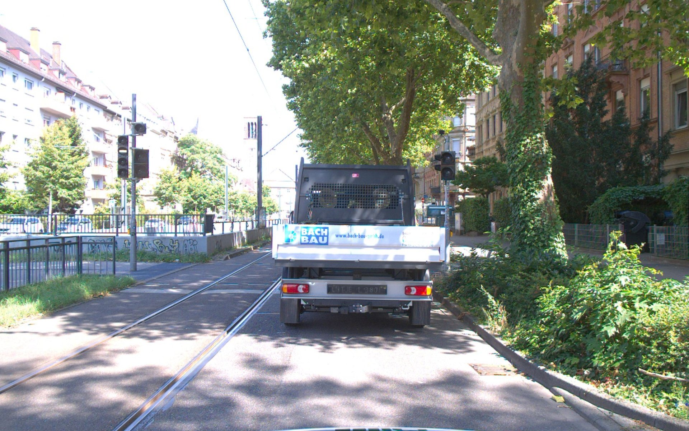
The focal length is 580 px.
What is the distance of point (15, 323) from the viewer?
7796 mm

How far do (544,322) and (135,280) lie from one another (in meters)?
9.23

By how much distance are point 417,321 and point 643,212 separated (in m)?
17.8

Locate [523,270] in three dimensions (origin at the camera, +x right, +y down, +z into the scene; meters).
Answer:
(2.48, 0.80, 8.26)

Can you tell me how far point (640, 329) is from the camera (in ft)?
16.4

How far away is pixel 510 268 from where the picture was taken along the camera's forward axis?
8.64 meters

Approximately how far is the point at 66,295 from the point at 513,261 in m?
7.63

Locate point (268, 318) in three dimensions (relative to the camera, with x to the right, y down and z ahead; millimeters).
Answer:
(-1215, 1504, 8639)

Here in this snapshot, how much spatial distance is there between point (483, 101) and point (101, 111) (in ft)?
164

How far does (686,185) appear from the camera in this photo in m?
16.4

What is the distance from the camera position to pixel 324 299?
23.5 feet

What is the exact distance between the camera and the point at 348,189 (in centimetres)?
919

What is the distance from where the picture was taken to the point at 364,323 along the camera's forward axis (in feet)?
26.3

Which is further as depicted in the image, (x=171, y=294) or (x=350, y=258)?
(x=171, y=294)

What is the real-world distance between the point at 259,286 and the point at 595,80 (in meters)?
20.1

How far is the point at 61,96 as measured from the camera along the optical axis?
6447 centimetres

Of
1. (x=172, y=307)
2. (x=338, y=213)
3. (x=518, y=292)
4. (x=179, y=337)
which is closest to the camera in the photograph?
(x=179, y=337)

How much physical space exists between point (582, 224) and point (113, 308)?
21.7 m

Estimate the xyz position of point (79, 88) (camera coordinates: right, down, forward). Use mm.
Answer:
(-33529, -14540, 71733)

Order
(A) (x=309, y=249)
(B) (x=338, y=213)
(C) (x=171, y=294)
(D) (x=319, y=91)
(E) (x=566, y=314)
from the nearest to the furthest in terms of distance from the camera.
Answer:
(E) (x=566, y=314) < (A) (x=309, y=249) < (B) (x=338, y=213) < (C) (x=171, y=294) < (D) (x=319, y=91)

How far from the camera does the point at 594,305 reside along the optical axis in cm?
542

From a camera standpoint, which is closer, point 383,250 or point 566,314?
point 566,314

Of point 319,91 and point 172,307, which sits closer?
point 172,307
